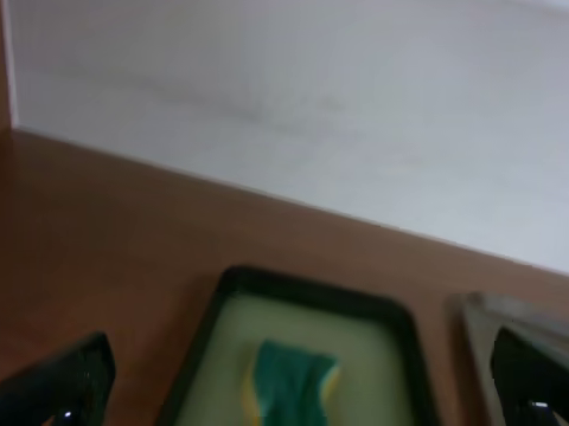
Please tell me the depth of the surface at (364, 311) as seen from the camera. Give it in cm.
38.2 centimeters.
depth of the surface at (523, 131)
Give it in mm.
544 millimeters.
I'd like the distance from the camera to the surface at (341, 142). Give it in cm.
60.0 centimeters.
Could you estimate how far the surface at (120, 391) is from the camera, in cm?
28.2 centimeters.
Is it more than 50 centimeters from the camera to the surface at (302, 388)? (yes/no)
No.
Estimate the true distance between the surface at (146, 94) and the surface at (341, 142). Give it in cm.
32.1 centimeters.
